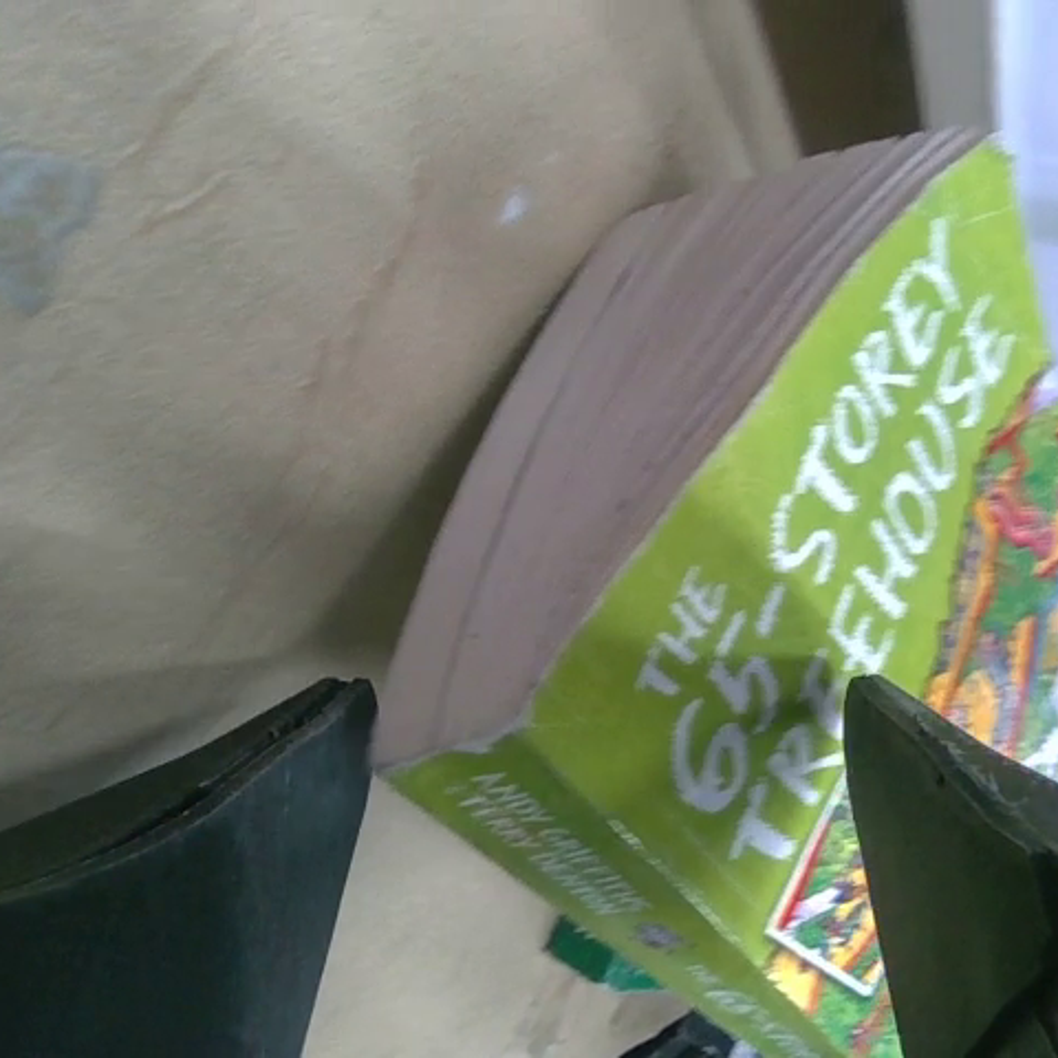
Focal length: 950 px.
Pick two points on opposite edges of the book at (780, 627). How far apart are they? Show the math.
Physical size ~ 14.5 cm
Endpoints: (573, 918), (1032, 276)
Size in pixels = sqrt((1032 - 573)**2 + (918 - 276)**2) = 789 px
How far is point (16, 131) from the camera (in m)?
0.097
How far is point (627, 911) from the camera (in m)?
0.147
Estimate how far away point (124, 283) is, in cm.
11.2
